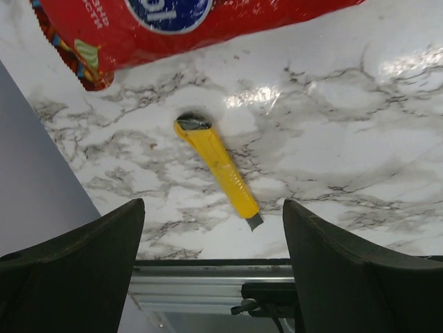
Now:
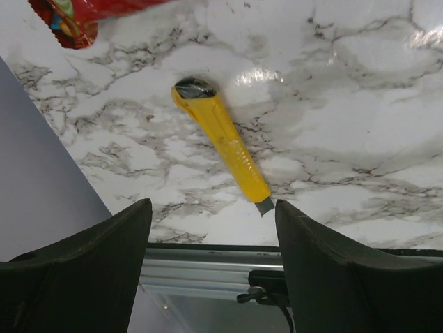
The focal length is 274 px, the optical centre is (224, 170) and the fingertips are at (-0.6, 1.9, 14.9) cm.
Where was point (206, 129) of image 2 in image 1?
[203, 155]
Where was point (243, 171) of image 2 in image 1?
[235, 191]
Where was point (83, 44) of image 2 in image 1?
[101, 86]
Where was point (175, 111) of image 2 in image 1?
[175, 140]
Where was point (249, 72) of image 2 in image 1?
[238, 108]
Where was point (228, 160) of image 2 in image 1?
[222, 181]
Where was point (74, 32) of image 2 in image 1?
[94, 77]
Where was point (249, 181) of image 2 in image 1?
[240, 199]
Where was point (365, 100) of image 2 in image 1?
[334, 130]
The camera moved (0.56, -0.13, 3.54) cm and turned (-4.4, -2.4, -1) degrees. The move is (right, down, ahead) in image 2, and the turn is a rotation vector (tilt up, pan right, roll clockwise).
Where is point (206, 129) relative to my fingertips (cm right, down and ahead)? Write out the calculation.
In image 1: (203, 155)
Lens distortion: small
Corrected for the turn = (203, 155) rotated by (4.4, 2.4, 1) degrees = (215, 134)
Disparity in x = 215 - 206 = 9 px, too small to triangulate
Depth by eye ≈ 21.2 cm
Right of the camera = (x - centre x) * depth / focal length = (206 - 224) * 21.2 / 274 = -1.4 cm
Down from the camera = (y - centre y) * depth / focal length = (129 - 170) * 21.2 / 274 = -3.2 cm
From the fingertips = (right, down, depth) - fingertips = (-1.4, -3.2, 21.2) - (-0.6, 1.9, 14.9) = (-0.8, -5.1, 6.3) cm
If I closed now, would that point be between the fingertips? no
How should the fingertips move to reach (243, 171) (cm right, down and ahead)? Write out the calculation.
In image 1: (235, 191)
Lens distortion: small
Corrected for the turn = (235, 191) rotated by (4.4, 2.4, 1) degrees = (246, 170)
Disparity in x = 246 - 243 = 3 px, too small to triangulate
Depth by eye ≈ 23.3 cm
Right of the camera = (x - centre x) * depth / focal length = (243 - 224) * 23.3 / 274 = 1.6 cm
Down from the camera = (y - centre y) * depth / focal length = (171 - 170) * 23.3 / 274 = 0.1 cm
From the fingertips = (right, down, depth) - fingertips = (1.6, 0.1, 23.3) - (-0.6, 1.9, 14.9) = (2.2, -1.8, 8.4) cm
If I closed now, would that point be between the fingertips? no
